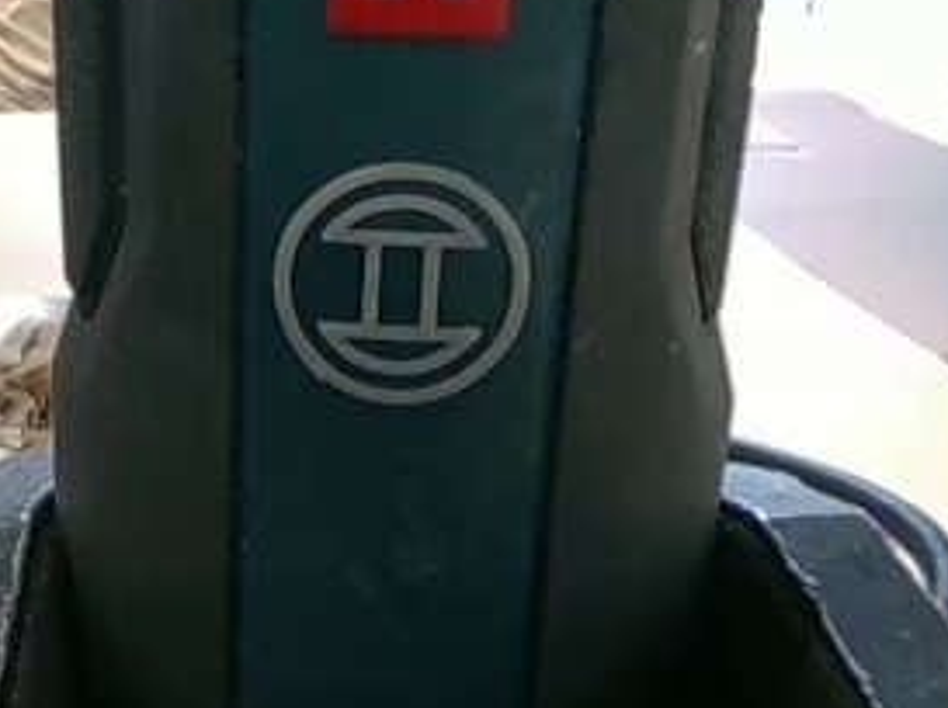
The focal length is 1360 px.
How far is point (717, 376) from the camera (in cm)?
6.8
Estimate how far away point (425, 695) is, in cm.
6.8
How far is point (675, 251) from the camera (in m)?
0.062
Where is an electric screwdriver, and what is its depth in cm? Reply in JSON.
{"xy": [411, 199], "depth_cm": 6.0}
